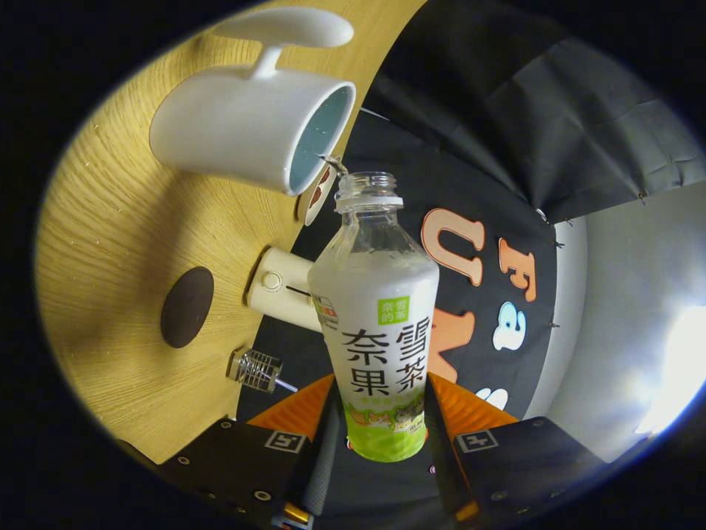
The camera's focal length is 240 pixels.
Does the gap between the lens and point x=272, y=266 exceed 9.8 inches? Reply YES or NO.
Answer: YES
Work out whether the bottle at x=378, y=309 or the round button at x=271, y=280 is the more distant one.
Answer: the round button
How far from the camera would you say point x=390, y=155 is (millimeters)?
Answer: approx. 873 millimeters
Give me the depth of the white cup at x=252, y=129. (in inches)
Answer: approx. 2.7 inches
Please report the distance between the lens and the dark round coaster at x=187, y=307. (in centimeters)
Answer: approx. 18.8 centimeters
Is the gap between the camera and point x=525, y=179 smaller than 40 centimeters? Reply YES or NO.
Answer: NO
